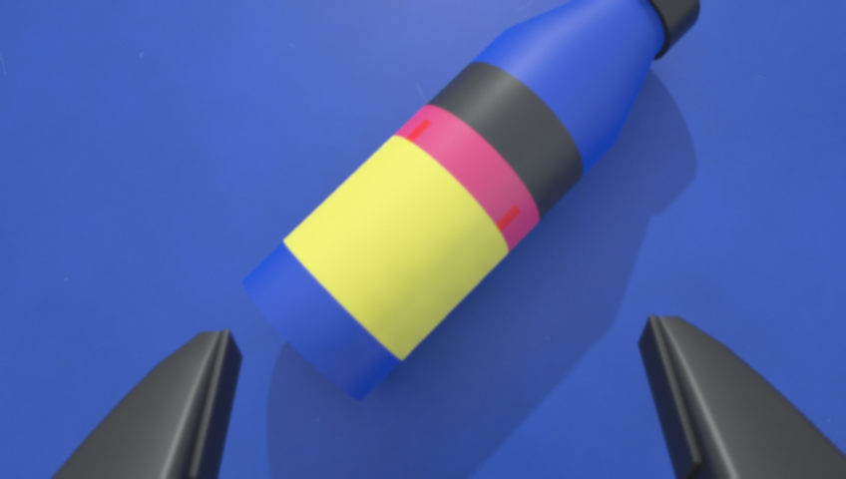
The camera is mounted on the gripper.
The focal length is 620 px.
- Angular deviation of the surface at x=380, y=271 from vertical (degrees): 70
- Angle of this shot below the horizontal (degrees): 74
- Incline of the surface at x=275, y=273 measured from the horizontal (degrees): 31
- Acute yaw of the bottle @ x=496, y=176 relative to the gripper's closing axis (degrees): 43
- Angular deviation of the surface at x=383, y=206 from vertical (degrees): 80
